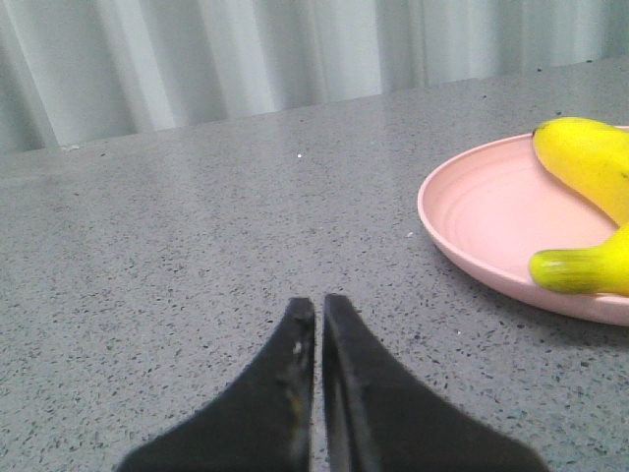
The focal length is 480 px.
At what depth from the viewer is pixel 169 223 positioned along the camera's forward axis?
39.0cm

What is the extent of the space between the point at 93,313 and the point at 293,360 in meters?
0.244

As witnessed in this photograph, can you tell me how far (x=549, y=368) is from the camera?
0.200 metres

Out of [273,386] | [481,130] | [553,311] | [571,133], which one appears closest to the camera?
[273,386]

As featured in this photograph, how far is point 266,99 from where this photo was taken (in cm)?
70.2

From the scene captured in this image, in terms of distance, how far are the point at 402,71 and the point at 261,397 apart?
2.165 feet

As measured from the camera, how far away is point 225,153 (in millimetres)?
545

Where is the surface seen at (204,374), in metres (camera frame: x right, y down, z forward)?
(-0.051, 0.073, 0.227)

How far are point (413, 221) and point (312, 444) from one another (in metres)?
0.180

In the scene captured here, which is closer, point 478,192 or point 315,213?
point 478,192

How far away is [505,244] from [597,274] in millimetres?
91

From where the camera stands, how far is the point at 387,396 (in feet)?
0.227

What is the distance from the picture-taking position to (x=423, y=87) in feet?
2.242

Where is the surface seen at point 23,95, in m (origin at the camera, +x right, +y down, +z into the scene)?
(-0.403, -0.167, 0.676)

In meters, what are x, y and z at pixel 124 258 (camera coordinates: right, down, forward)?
(-0.136, 0.030, 0.347)

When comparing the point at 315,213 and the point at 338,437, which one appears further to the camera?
the point at 315,213

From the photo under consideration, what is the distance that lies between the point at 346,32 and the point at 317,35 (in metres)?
0.039

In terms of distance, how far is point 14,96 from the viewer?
2.211ft

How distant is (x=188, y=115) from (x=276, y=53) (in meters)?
0.158

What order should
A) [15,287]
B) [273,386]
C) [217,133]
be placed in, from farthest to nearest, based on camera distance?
[217,133]
[15,287]
[273,386]

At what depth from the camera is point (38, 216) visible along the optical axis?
1.475ft

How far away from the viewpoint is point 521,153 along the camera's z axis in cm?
35.6

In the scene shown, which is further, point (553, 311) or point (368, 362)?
point (553, 311)
